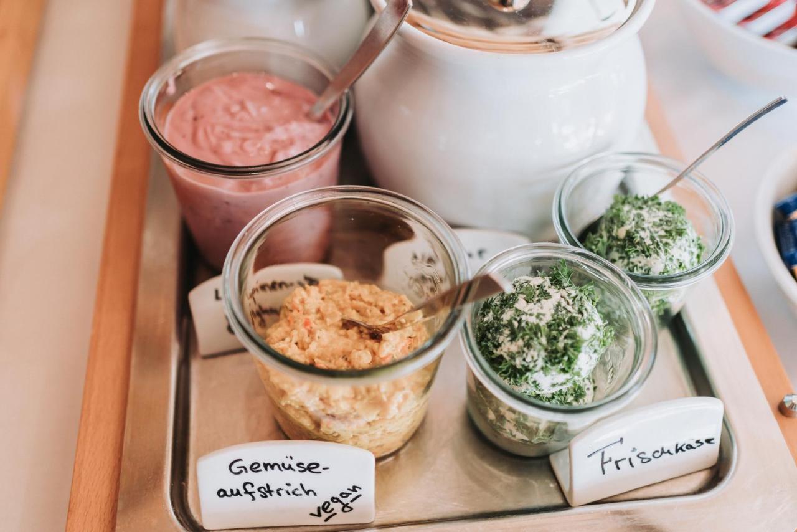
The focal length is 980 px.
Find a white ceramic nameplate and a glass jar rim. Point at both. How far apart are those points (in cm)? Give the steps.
White ceramic nameplate: at (639, 448), depth ≈ 44.9 cm
Glass jar rim: at (317, 199), depth ≈ 46.5 cm
Difference in the image plane ≈ 18.7 cm
Depth difference = 46.5 - 44.9 = 1.6 cm
Distance = √(difference in the image plane² + depth difference²) = √(18.7² + 1.6²) = 18.8 cm
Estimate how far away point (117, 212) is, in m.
0.56
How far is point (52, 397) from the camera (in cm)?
51.6
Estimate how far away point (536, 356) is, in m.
0.42
